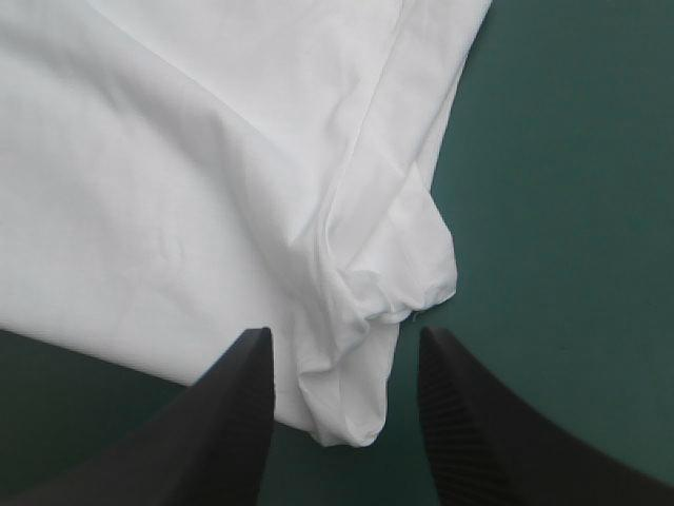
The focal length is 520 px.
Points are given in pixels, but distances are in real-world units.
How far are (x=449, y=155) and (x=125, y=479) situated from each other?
0.745 feet

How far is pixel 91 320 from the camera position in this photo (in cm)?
24.3

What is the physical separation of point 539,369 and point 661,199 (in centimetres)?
10.2

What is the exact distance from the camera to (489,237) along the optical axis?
25.1cm

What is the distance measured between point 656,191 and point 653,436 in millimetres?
112

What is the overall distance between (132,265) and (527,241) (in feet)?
0.621

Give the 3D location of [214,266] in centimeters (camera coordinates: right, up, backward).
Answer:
(-5.8, -1.8, -25.0)

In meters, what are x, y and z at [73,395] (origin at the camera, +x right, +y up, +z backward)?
(-0.120, -0.077, -0.241)

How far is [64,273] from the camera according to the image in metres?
0.250

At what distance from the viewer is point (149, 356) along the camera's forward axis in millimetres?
238

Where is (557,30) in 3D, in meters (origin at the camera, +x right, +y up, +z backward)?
(0.119, 0.106, -0.281)

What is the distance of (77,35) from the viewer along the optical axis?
0.954ft

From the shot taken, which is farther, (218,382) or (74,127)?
(74,127)

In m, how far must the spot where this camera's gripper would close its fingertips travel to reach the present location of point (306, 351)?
0.105

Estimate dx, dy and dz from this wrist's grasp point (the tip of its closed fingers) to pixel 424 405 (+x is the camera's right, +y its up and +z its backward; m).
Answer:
(0.018, -0.006, 0.009)

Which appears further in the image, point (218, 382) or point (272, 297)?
point (272, 297)

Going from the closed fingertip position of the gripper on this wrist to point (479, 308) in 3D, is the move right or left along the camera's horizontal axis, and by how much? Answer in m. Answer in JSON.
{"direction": "right", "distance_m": 0.065}

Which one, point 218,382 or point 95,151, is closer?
point 218,382

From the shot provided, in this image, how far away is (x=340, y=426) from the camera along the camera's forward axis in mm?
219

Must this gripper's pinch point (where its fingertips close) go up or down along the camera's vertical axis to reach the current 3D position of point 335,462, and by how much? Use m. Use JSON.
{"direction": "down", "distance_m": 0.069}

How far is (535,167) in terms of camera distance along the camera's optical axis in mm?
260

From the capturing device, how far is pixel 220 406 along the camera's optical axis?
8.5 centimetres

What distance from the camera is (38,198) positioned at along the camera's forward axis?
0.863 feet

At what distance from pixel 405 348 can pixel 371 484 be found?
5.9cm

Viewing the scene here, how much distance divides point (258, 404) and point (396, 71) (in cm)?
21.0
